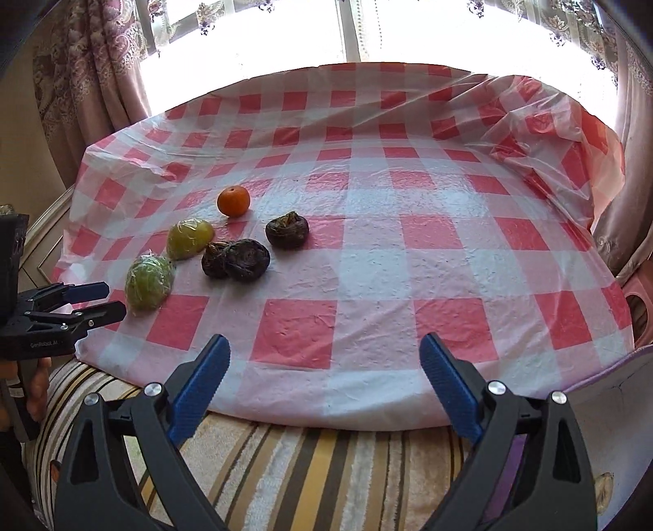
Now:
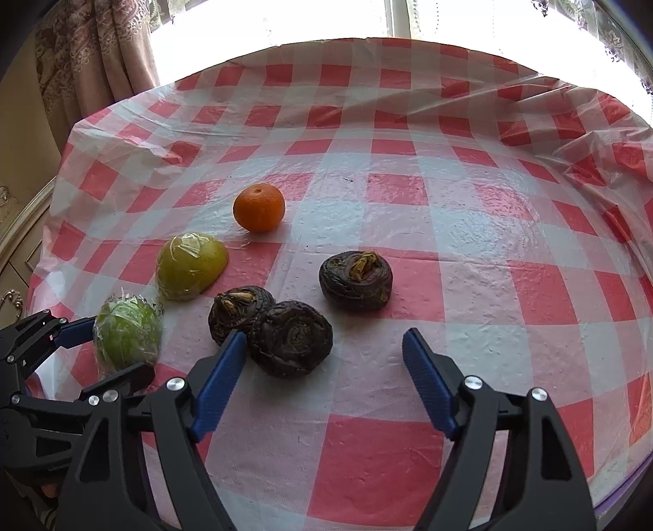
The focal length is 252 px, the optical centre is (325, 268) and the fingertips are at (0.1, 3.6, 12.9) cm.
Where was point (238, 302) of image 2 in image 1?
[218, 246]
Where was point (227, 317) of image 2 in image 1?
[212, 255]
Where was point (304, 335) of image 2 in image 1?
[253, 255]
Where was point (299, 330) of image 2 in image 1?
[249, 252]
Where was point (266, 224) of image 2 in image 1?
[237, 210]
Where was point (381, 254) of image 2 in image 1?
[305, 217]
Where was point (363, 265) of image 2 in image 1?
[287, 218]
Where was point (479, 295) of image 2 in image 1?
[370, 234]
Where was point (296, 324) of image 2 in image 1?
[247, 249]
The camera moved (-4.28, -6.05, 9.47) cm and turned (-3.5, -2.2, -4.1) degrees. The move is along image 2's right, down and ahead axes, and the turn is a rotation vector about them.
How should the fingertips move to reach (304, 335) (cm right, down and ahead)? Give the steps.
Same point in image 1: (253, 255)
Lens distortion: small
Corrected for the turn = (253, 255) rotated by (3.5, 2.2, 4.1) degrees = (265, 235)
Shift in y = 235 - 335 = -100 px
Pixels from centre = 235 - 268 = -33 px
Depth = (focal length * move down - pixels from centre * move ahead) / shift = (252 * (-6.05) - (-33) * 9.47) / (-100) = (-1524.6 - (-312.51)) / (-100) = -1212.09 / (-100) = 12.1 cm
Right of the camera = (x - centre x) * depth / focal length = (304 - 325) * 12.1 / 252 = -1.0 cm
Down from the camera = (y - centre y) * depth / focal length = (335 - 268) * 12.1 / 252 = 3.2 cm
From the fingertips = (right, down, depth) - fingertips = (-1.0, 3.2, 12.1) - (0.1, 3.6, 12.9) = (-1.1, -0.4, -0.8) cm
Between the fingers? yes
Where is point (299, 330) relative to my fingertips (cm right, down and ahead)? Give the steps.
Same point in image 1: (249, 252)
Lens distortion: small
Corrected for the turn = (249, 252) rotated by (3.5, 2.2, 4.1) degrees = (261, 232)
Shift in y = 232 - 330 = -98 px
Pixels from centre = 232 - 268 = -36 px
Depth = (focal length * move down - pixels from centre * move ahead) / shift = (252 * (-6.05) - (-36) * 9.47) / (-98) = (-1524.6 - (-340.92)) / (-98) = -1183.68 / (-98) = 12.1 cm
Right of the camera = (x - centre x) * depth / focal length = (299 - 325) * 12.1 / 252 = -1.2 cm
Down from the camera = (y - centre y) * depth / focal length = (330 - 268) * 12.1 / 252 = 3.0 cm
From the fingertips = (right, down, depth) - fingertips = (-1.2, 3.0, 12.1) - (0.1, 3.6, 12.9) = (-1.3, -0.6, -0.8) cm
Between the fingers? yes
